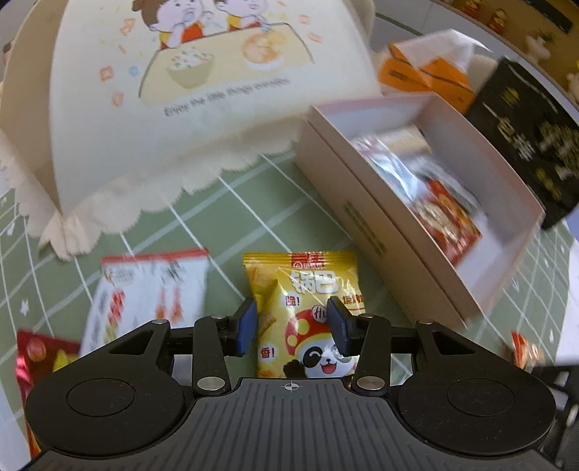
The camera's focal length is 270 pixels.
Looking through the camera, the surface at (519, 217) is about 8.9 inches away.
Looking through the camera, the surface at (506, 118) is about 11.0 inches away.
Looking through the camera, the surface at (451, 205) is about 9.4 inches away.
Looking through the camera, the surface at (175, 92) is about 7.3 inches away.
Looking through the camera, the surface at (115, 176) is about 7.5 inches away.
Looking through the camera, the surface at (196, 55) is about 7.0 inches away.
